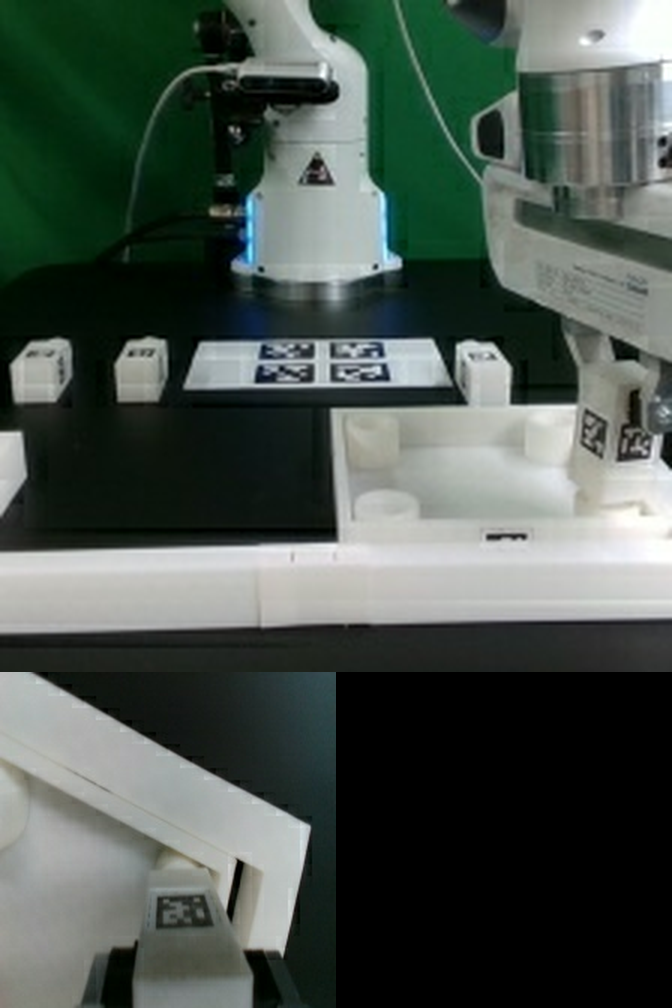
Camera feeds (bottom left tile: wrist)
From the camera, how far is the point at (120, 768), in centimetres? About 11.8cm.
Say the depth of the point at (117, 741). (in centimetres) The depth is 11.6cm.
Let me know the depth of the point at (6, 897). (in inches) It's about 6.1in away.
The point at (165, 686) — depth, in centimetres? The camera is 14.1cm from the point at (165, 686).
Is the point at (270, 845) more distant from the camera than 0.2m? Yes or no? No
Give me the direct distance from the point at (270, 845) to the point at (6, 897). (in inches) It comes to 6.4in.
